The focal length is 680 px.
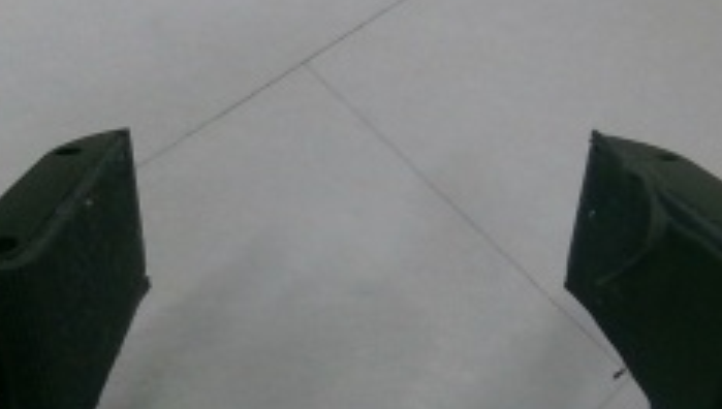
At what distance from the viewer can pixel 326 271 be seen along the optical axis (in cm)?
12.8

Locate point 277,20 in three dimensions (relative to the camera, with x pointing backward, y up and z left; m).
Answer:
(-0.158, 0.043, 0.020)

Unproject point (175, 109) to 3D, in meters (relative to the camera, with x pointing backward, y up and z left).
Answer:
(-0.143, 0.020, 0.040)

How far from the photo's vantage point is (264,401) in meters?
0.114

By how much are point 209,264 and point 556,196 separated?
0.072 m

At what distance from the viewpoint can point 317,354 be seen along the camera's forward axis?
0.120 m

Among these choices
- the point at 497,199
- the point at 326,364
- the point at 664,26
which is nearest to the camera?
the point at 326,364

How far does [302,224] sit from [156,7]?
0.215 feet

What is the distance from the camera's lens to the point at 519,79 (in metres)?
0.156

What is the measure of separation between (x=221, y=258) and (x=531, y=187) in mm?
65

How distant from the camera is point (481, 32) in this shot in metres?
0.162

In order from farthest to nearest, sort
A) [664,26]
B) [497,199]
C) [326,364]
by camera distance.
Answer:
[664,26]
[497,199]
[326,364]

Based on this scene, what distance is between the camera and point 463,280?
0.427ft

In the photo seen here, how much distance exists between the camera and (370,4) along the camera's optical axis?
0.534ft

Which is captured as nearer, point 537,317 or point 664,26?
point 537,317

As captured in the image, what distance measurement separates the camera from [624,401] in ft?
0.400

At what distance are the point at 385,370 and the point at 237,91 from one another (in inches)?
2.68

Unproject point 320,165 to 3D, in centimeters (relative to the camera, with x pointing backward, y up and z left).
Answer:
(-13.9, 0.8, 0.9)

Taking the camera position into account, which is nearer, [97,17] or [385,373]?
[385,373]

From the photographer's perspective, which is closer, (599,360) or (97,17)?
(599,360)

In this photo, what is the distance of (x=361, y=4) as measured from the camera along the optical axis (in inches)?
6.40

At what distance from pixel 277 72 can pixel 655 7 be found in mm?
94
